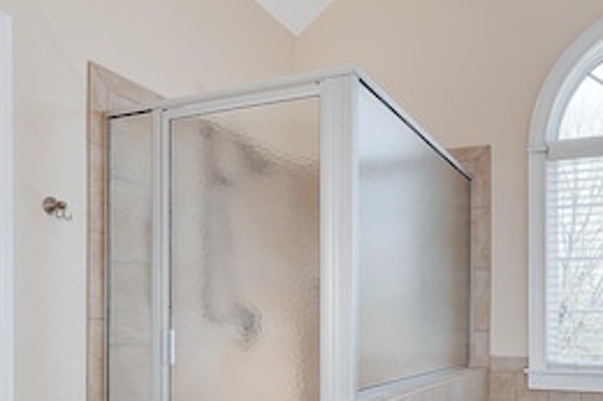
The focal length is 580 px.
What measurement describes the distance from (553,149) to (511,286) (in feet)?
2.35

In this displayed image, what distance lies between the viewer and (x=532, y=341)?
2732 mm

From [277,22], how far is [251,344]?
7.19ft

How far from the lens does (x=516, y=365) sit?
9.07ft

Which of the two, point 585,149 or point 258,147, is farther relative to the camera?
point 585,149

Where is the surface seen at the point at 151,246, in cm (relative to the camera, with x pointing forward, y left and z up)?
(226, 54, -20)

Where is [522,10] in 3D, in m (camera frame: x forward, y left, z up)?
(3.11, -1.17, 0.95)

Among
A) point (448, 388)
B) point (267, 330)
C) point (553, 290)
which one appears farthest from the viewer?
point (553, 290)

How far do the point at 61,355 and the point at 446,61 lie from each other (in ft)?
7.83

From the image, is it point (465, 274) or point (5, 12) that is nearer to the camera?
point (5, 12)

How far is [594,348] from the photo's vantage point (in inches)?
103

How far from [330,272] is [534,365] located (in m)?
1.52

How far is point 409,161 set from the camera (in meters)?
2.33

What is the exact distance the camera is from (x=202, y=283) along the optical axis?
210cm

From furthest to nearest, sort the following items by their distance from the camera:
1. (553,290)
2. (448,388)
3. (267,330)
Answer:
1. (553,290)
2. (448,388)
3. (267,330)

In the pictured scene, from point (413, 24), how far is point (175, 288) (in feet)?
6.87

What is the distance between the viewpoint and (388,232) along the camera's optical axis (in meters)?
2.11

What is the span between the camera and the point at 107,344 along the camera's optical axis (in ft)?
7.43

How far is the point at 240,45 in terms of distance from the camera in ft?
10.7

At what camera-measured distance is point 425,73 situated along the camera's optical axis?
3319mm

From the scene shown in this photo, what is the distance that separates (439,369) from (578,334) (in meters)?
0.77

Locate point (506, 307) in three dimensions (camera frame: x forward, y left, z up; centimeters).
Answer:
(285, -107, -56)

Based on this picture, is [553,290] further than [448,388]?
Yes
